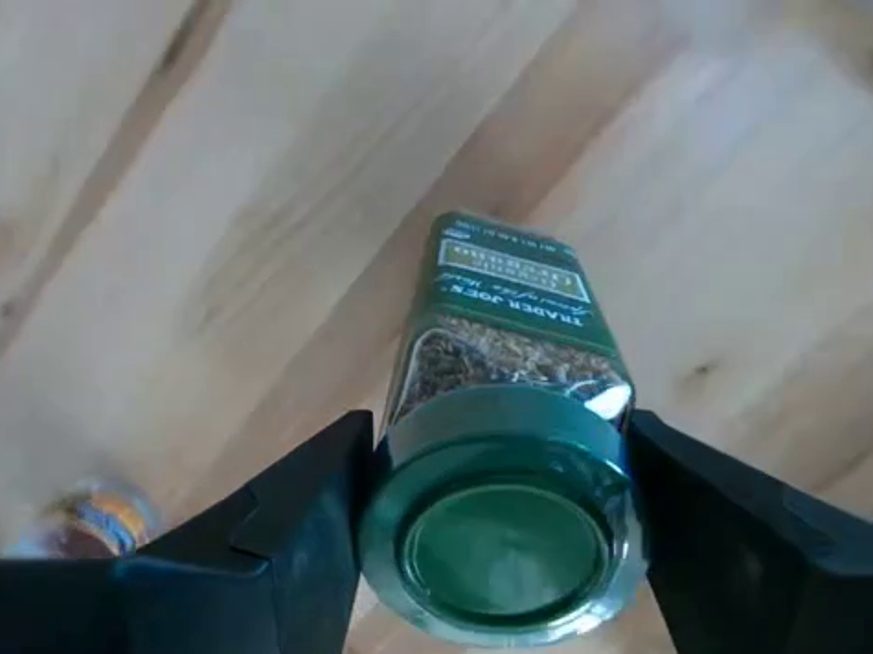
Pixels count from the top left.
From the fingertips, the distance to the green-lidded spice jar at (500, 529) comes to 26 mm.
